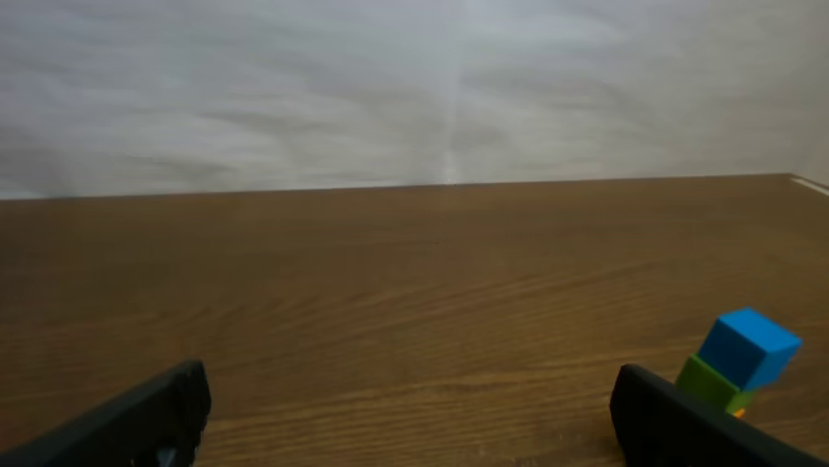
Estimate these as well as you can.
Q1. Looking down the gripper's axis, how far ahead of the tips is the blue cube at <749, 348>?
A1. 10.2 centimeters

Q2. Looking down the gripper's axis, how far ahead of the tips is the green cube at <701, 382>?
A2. 11.1 centimeters

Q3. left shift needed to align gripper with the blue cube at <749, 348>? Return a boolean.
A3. False

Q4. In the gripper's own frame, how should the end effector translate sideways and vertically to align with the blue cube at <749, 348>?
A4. 16.6 centimeters right and 7.0 centimeters down

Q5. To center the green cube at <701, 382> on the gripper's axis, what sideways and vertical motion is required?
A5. 15.8 centimeters right and 10.3 centimeters down

